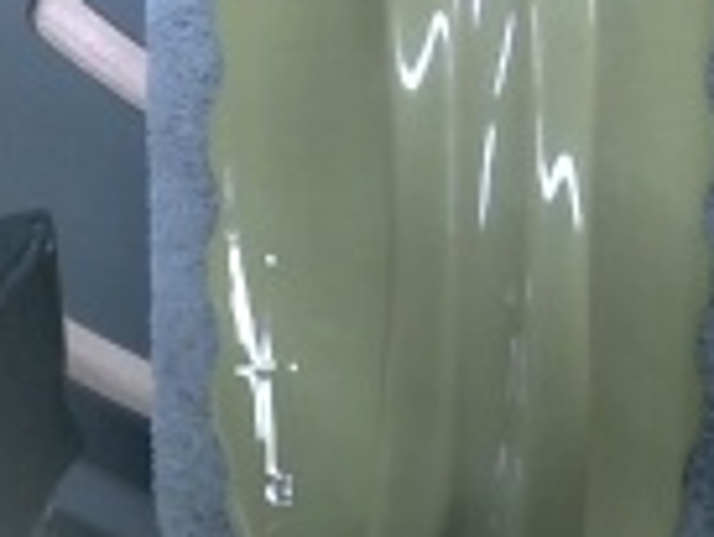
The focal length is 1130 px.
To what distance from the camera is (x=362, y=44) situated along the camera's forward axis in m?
0.130

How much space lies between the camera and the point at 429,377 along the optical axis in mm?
125

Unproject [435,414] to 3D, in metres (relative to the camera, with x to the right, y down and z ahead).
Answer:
(0.009, 0.016, 0.125)

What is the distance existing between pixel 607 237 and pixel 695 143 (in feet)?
0.063

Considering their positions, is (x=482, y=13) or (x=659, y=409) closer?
(x=482, y=13)

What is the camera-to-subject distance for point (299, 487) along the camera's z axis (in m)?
0.139

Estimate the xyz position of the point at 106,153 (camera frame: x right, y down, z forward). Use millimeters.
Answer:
(-37, -17, 169)

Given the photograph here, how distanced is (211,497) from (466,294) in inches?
1.91

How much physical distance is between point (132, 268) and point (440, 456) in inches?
2.56

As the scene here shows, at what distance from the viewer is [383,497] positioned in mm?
131

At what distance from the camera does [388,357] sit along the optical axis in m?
0.129

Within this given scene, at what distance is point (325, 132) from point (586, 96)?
0.031 meters

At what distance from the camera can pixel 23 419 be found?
0.298 feet

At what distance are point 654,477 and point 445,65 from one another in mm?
58

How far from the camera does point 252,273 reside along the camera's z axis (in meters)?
0.140

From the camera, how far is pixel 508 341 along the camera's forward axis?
0.124 meters

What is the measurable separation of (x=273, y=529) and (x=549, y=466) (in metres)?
0.036

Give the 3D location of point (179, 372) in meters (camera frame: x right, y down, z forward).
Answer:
(-0.023, 0.013, 0.149)

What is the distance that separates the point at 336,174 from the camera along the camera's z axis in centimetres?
13.4
